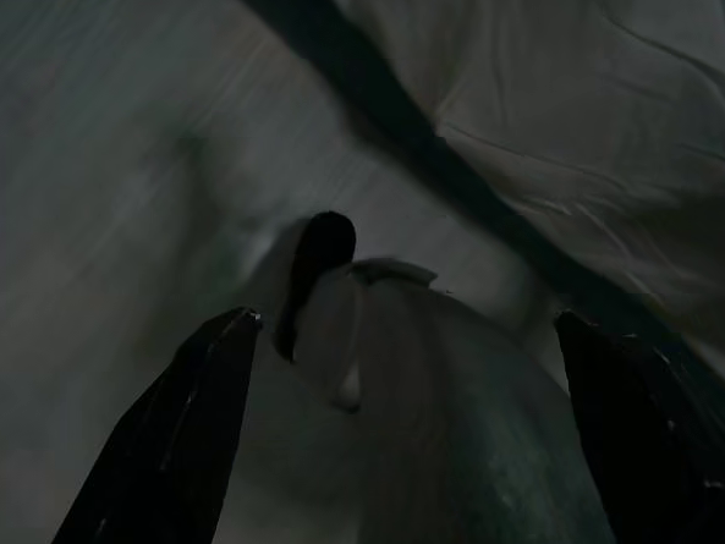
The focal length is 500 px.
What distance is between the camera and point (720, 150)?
0.679 ft

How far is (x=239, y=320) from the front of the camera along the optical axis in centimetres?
10.4

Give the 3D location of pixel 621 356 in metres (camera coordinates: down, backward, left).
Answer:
(0.015, -0.086, -0.045)

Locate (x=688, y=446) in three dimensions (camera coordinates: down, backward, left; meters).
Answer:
(0.025, -0.069, -0.046)

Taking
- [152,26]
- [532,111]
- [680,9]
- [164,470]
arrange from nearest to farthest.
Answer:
1. [164,470]
2. [680,9]
3. [532,111]
4. [152,26]

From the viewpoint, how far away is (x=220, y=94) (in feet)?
1.803

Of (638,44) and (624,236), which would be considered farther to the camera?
(624,236)

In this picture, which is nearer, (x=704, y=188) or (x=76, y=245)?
(x=704, y=188)

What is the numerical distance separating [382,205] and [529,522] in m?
0.500

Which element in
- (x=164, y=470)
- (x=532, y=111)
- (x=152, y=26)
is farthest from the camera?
(x=152, y=26)

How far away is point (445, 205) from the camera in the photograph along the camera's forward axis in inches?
23.15

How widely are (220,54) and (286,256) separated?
23.1 centimetres

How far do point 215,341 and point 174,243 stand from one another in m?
0.524

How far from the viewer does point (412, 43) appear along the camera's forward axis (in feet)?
0.981

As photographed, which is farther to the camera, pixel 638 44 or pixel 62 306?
pixel 62 306

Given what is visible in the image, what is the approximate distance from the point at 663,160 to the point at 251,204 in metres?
0.441

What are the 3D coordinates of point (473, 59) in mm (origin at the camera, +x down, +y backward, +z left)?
(-114, -264, -59)

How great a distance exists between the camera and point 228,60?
544mm

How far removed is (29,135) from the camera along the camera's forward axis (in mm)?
536

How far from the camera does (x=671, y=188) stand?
0.785 feet

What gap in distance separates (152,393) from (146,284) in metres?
0.528

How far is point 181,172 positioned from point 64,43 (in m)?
0.175

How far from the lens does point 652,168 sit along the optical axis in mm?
236
